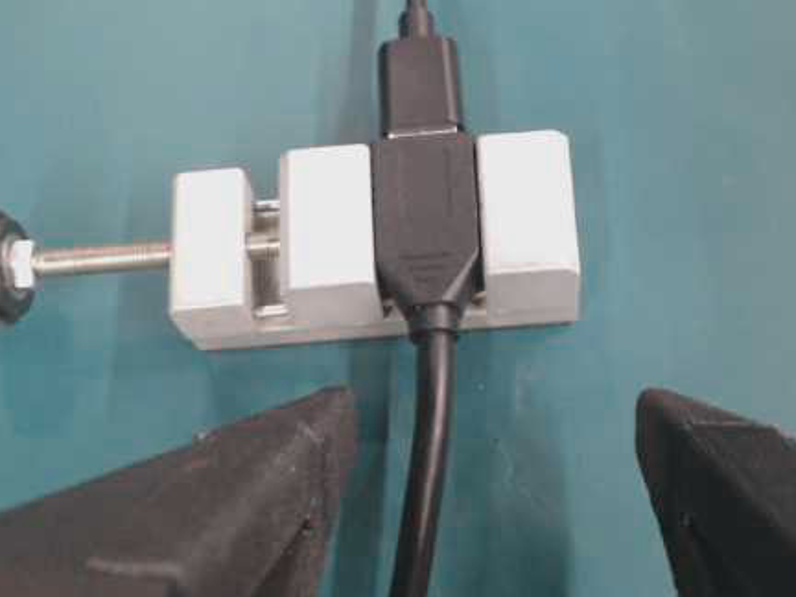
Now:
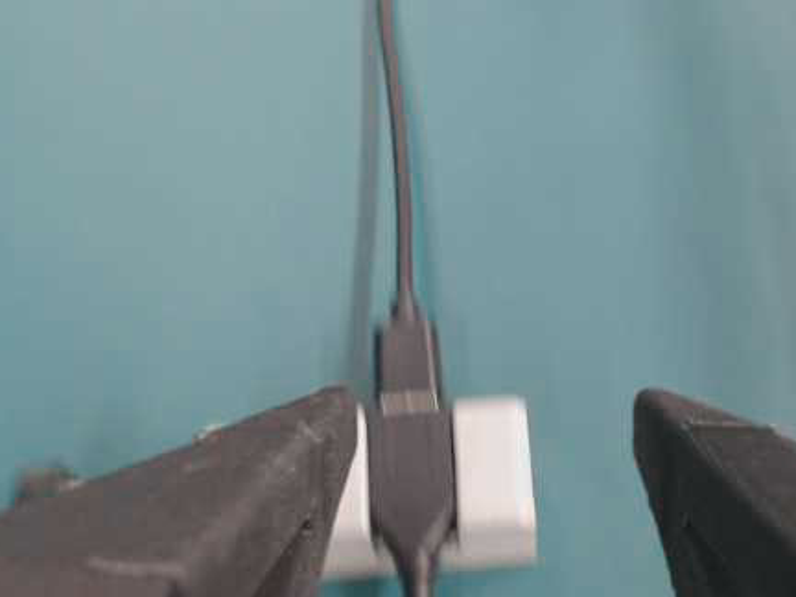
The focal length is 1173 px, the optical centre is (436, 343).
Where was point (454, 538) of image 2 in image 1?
[479, 296]
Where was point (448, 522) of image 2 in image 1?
[473, 276]
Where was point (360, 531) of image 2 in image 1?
[367, 291]
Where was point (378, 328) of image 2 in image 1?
[385, 46]
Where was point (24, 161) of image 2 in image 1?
out of view
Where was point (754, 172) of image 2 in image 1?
out of view
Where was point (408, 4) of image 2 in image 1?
out of view
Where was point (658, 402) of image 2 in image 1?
on the gripper
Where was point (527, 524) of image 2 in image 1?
[569, 273]
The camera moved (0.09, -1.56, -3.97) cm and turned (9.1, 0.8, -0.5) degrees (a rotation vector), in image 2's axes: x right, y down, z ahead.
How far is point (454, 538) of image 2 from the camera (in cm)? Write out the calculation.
In image 1: (479, 296)
Lens distortion: small
With the camera's turn undone = (479, 296) rotated by (-9.1, -0.8, 0.5) degrees = (462, 483)
Shift in y = 483 - 538 = -55 px
Pixels from centre = 483 - 343 = 140 px
Depth = (focal length × move down - pixels from centre × move ahead) / shift = (1173 × (-1.56) - 140 × (-3.97)) / (-55) = (-1829.88 - (-555.8)) / (-55) = -1274.08 / (-55) = 23.2 cm
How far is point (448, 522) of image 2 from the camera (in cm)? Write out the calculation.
In image 1: (473, 276)
Lens distortion: small
With the camera's turn undone = (473, 276) rotated by (-9.1, -0.8, 0.5) degrees = (456, 463)
Shift in y = 463 - 522 = -59 px
Pixels from centre = 463 - 343 = 120 px
Depth = (focal length × move down - pixels from centre × move ahead) / shift = (1173 × (-1.56) - 120 × (-3.97)) / (-59) = (-1829.88 - (-476.4)) / (-59) = -1353.48 / (-59) = 22.9 cm
